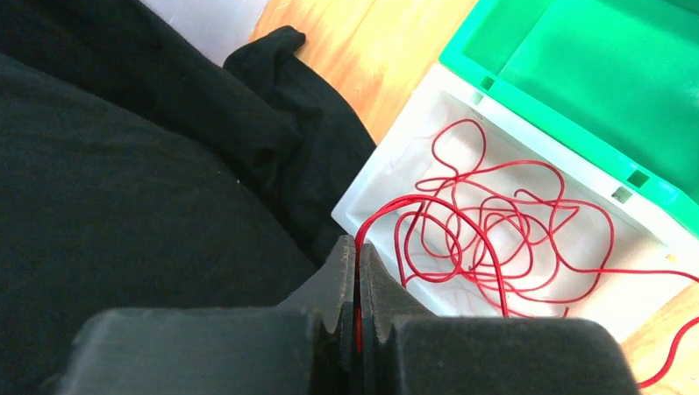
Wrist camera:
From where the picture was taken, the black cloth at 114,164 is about 19 centimeters away.
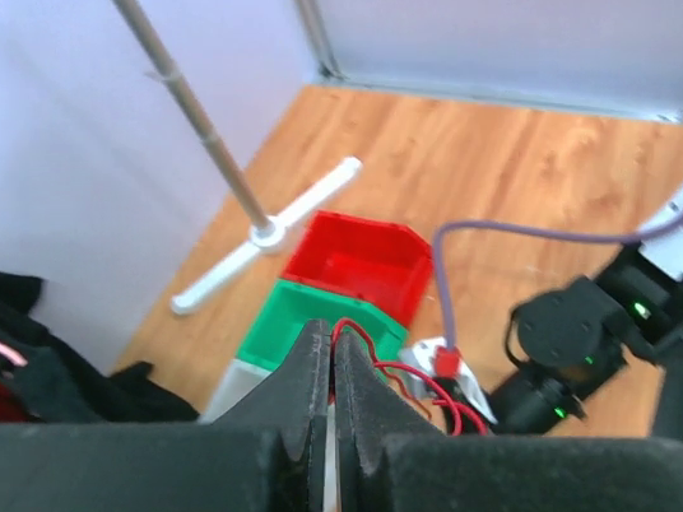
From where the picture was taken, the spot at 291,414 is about 8 centimeters away.
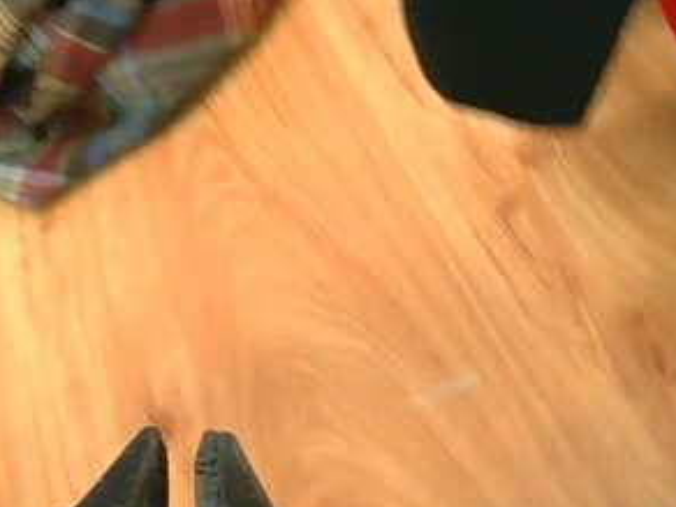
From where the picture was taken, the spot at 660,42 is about 34 centimeters away.
